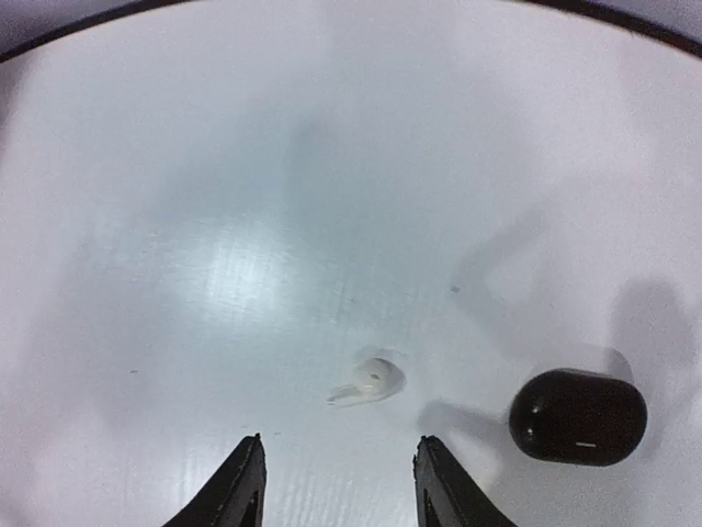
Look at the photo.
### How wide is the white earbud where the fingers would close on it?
1.7 cm

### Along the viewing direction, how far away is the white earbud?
16.8 cm

